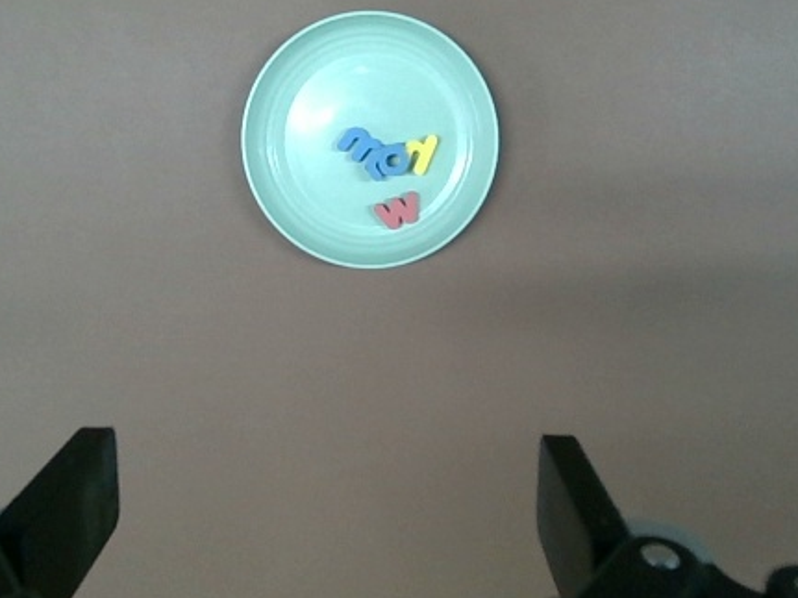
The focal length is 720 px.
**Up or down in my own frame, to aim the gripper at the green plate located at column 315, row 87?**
Go up.

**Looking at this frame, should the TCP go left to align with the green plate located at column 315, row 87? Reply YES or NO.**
YES

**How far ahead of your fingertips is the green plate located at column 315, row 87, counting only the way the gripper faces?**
0.423 m along the approach axis.

